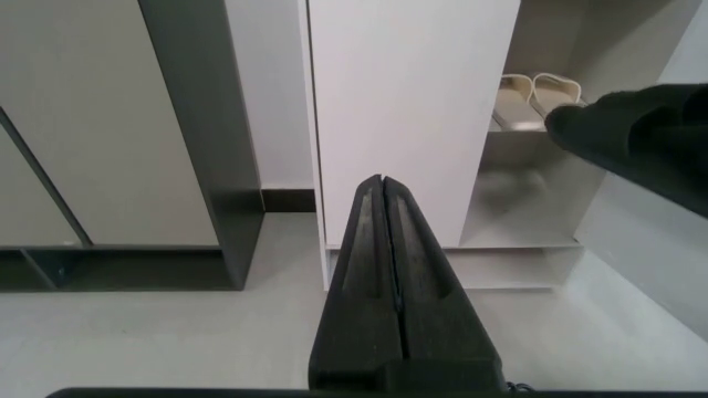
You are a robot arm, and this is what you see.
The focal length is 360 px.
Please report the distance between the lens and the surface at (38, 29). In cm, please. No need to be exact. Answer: 41 cm
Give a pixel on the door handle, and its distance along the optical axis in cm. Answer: not visible
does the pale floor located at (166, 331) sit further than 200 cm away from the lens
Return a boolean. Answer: false
